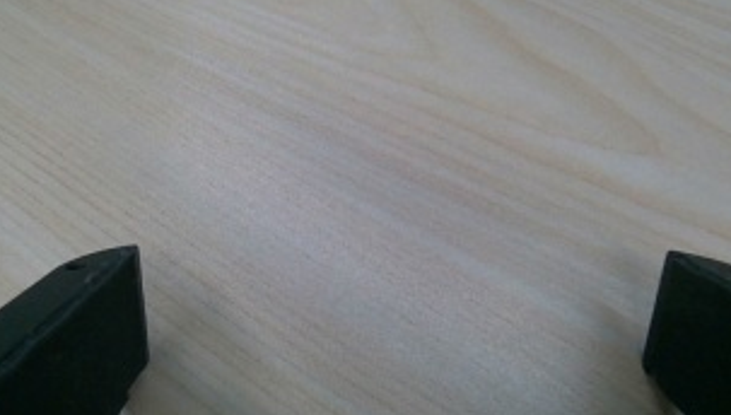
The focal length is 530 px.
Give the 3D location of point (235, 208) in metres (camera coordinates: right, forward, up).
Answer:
(-0.028, 0.111, 0.000)

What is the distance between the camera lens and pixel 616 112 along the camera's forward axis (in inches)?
5.03

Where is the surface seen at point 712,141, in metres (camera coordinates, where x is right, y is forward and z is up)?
(0.080, 0.125, 0.015)

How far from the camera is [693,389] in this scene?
0.253 feet

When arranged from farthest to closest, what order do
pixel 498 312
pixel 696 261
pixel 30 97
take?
pixel 30 97 → pixel 498 312 → pixel 696 261

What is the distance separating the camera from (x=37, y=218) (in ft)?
0.355

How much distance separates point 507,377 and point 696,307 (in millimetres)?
34

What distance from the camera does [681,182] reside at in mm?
119

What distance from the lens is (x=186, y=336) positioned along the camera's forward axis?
0.098 meters

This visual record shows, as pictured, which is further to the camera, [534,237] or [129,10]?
[129,10]

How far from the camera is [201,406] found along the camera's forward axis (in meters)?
0.092

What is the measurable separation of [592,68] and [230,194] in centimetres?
9.4

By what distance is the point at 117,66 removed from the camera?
0.129 metres

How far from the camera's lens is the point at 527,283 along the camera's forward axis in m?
0.106

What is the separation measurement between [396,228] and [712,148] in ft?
0.250

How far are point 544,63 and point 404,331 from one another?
7.8 cm

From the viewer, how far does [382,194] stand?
114 millimetres

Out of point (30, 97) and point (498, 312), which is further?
point (30, 97)

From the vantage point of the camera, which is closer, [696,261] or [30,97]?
[696,261]

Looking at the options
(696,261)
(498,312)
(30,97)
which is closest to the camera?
(696,261)

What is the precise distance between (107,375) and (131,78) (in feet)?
0.272

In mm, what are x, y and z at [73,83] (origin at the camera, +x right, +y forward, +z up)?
(-72, 126, 30)

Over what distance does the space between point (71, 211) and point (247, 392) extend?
0.055 meters
